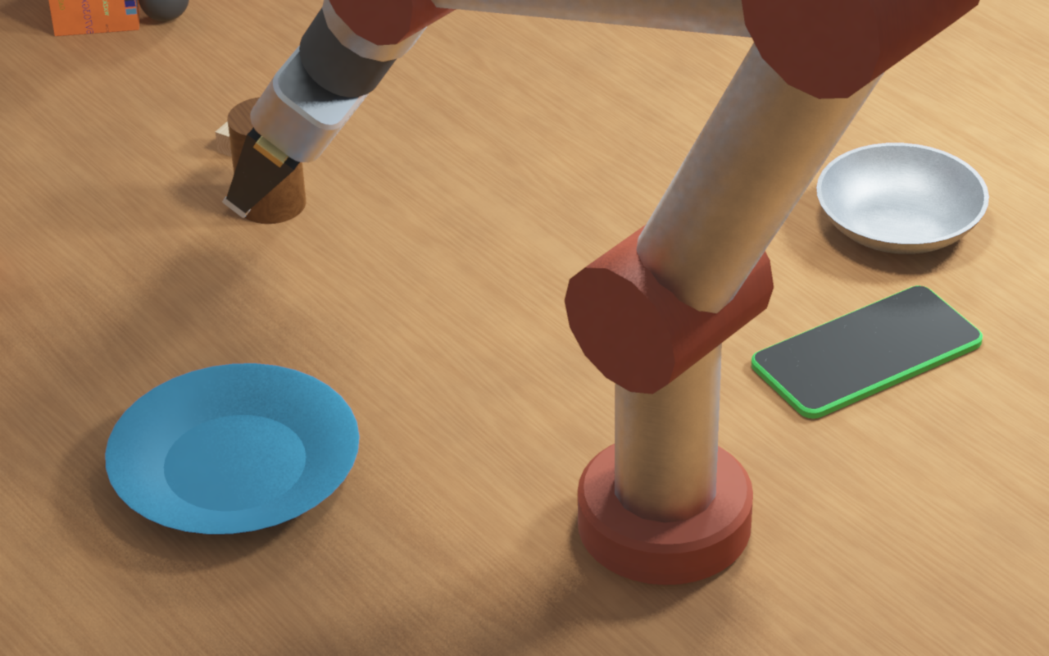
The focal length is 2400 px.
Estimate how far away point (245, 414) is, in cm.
160.3
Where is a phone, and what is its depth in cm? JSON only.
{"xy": [865, 351], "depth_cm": 163.3}
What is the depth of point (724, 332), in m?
1.38
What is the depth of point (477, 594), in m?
1.48
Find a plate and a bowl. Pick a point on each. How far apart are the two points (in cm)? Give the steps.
Plate: pixel (232, 448), depth ≈ 157.7 cm
Bowl: pixel (902, 197), depth ≈ 177.6 cm
Difference in the image plane ≈ 50.4 cm
Depth difference = 177.6 − 157.7 = 19.9 cm
Straight-line distance = √(difference in the image plane² + depth difference²) = √(50.4² + 19.9²) = 54.2 cm
